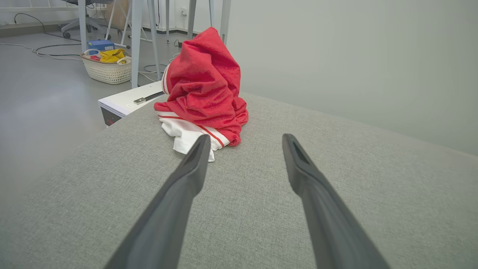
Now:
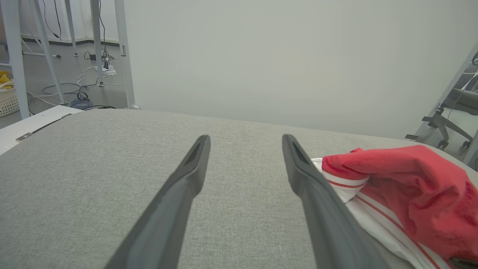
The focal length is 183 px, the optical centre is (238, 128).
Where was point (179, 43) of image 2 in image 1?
[272, 36]
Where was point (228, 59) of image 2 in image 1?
[317, 54]
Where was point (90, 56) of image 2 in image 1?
[178, 43]
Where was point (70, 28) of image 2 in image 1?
[166, 19]
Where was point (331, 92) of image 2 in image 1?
[428, 101]
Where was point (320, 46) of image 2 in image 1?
[425, 49]
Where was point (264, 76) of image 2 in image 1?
[352, 74]
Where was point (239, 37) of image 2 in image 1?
[333, 32]
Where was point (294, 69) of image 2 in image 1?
[387, 70]
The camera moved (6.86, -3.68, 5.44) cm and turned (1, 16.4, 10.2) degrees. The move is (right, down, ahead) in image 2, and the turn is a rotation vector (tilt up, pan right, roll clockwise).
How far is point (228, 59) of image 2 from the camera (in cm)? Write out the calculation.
Same point in image 1: (317, 54)
Lens distortion: small
Corrected for the turn = (317, 54) rotated by (-1, -16.4, -10.2) degrees = (248, 55)
Parallax in x = 248 − 228 = 20 px
Pixels from centre = 248 − 238 = 10 px
Depth = (focal length × move right − pixels from centre × move ahead) / parallax = (183 × 6.86 − 10 × 5.44) / 20 = (1255.38 − 54.4) / 20 = 1200.98 / 20 = 60.0 cm
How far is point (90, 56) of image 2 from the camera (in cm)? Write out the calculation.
Same point in image 1: (178, 43)
Lens distortion: too large to triangulate
Depth ≈ 189.0 cm
